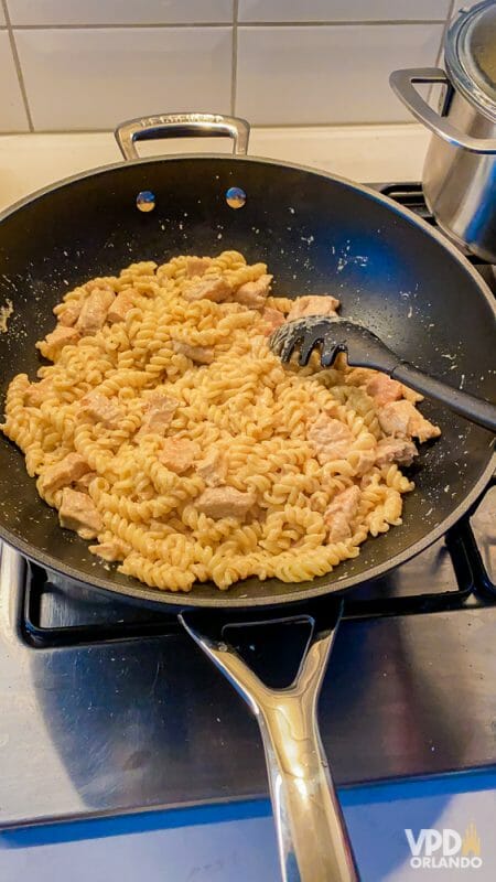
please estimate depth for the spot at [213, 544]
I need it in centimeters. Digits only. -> 65.8
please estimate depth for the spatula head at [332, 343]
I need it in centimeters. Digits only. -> 71.1
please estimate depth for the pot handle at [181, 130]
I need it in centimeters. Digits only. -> 75.6
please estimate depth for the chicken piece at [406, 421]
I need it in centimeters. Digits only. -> 69.7
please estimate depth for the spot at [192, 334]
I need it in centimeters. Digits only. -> 73.9
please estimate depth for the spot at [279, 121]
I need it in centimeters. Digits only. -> 89.3
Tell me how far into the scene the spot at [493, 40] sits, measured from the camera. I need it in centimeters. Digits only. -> 70.5
